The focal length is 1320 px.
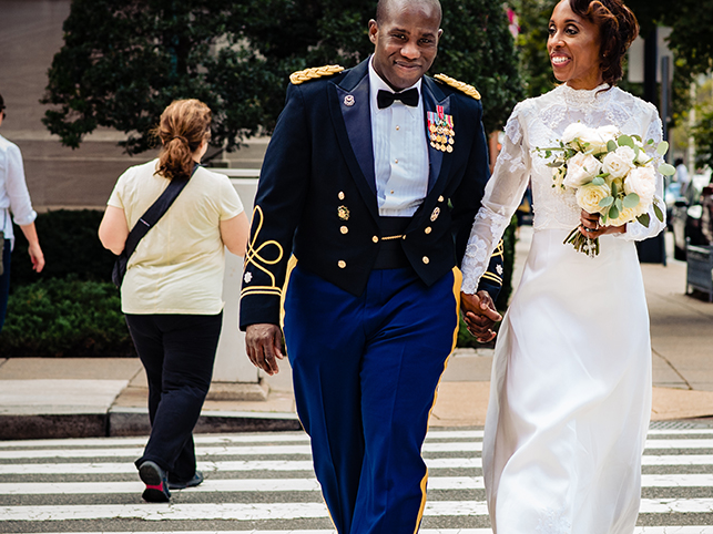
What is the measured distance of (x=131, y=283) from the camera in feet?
22.0

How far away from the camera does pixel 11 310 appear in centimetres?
1216

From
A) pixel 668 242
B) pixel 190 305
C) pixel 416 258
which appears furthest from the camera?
pixel 668 242

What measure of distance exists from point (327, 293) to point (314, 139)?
499mm

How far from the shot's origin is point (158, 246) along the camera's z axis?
6719 mm

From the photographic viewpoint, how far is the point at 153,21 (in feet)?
43.4

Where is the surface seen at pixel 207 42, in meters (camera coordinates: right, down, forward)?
(-1.52, -2.30, 13.73)

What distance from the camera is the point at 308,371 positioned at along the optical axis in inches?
168

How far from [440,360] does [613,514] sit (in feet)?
2.63

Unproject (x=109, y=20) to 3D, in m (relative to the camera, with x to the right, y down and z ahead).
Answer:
(-2.42, -2.42, 13.18)

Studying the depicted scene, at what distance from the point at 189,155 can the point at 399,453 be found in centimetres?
302

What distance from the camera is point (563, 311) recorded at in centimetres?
440

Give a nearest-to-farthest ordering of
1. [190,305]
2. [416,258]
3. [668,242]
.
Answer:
[416,258] → [190,305] → [668,242]

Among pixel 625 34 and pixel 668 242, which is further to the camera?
pixel 668 242

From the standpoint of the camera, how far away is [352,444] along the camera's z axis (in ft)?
14.0

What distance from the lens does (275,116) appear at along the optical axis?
13.3m

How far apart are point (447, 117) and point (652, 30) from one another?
1251 cm

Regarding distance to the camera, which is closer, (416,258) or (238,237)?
(416,258)

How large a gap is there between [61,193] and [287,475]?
28.7 ft

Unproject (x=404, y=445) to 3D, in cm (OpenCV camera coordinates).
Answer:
(15, 56, 414)

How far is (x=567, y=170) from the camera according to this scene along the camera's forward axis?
14.3 ft

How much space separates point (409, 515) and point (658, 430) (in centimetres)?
506
